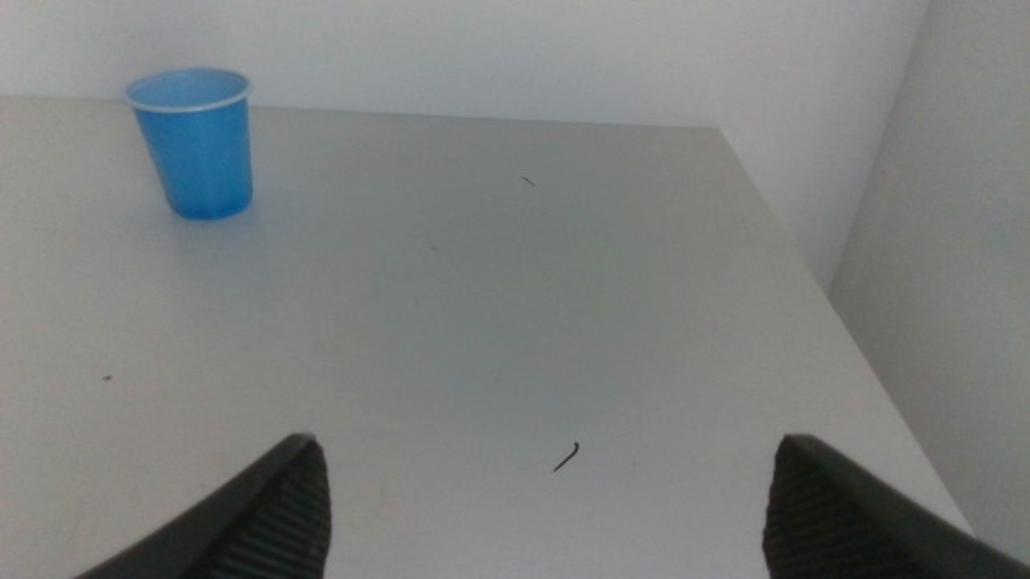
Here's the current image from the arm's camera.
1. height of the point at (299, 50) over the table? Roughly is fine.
Around 2 inches.
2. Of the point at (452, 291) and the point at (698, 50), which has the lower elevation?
The point at (452, 291).
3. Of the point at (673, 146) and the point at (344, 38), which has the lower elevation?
The point at (673, 146).
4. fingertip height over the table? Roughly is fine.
Around 6 inches.
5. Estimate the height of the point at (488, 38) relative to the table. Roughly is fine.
Around 3 inches.
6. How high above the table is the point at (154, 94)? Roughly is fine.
Around 3 inches.
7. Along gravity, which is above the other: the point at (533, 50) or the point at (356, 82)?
The point at (533, 50).
